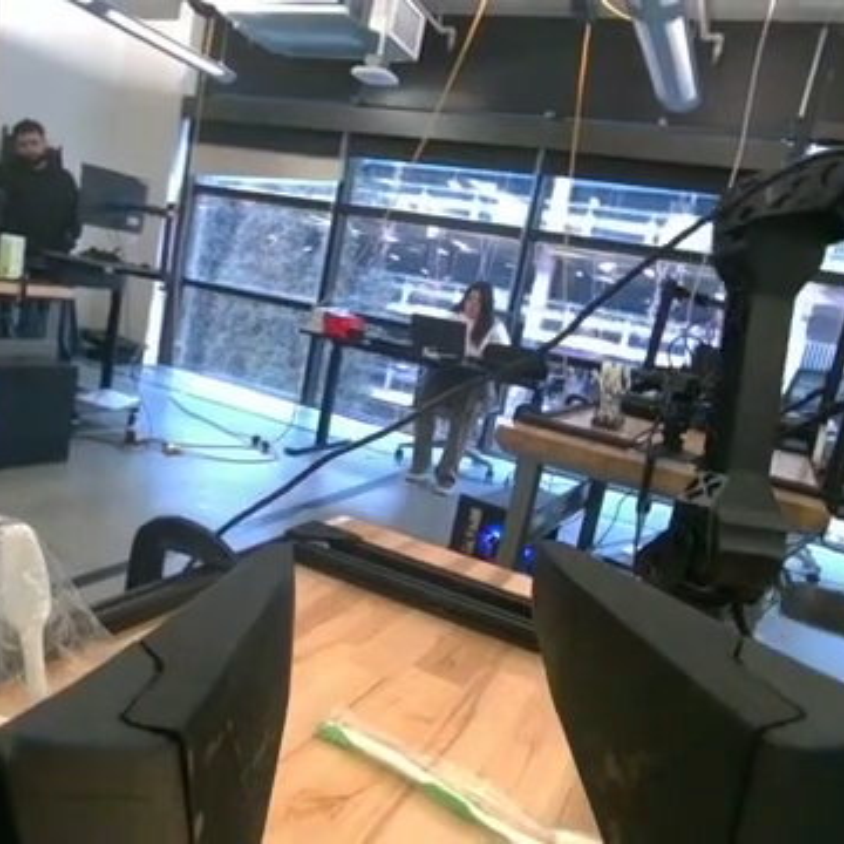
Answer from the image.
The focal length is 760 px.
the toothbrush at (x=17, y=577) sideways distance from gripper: Left by 4.2 inches
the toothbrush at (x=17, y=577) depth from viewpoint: 8.6 inches
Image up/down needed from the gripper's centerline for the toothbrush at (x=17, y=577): Down
